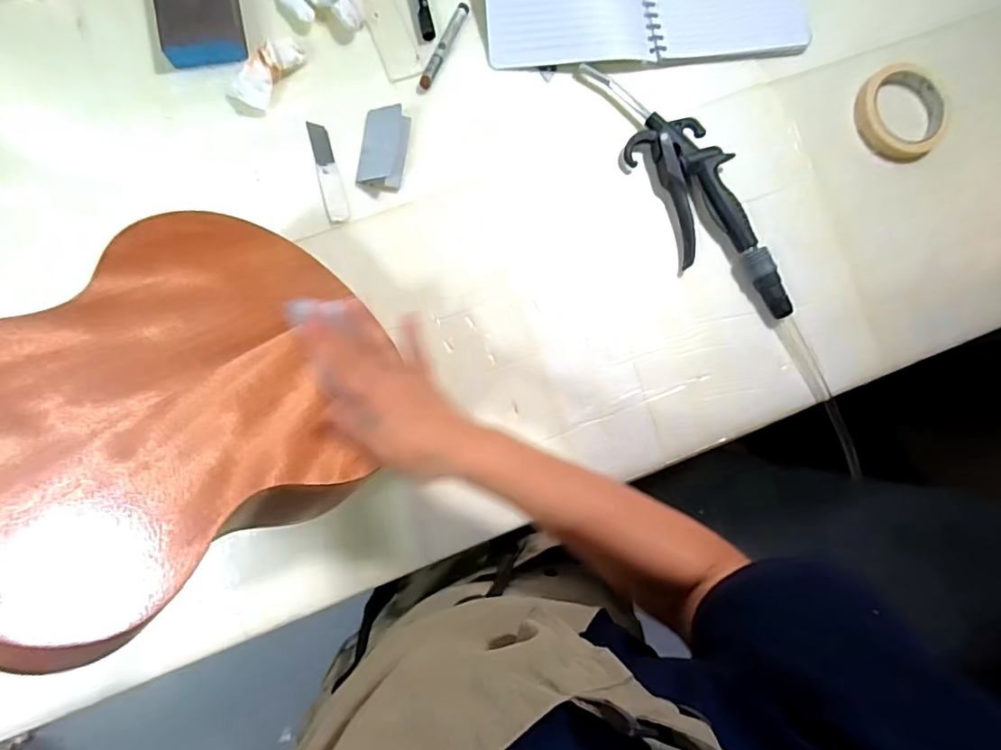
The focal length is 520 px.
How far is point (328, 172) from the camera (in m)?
0.494
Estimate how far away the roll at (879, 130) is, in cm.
56.1
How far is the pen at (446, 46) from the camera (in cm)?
51.4
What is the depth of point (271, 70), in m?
0.478
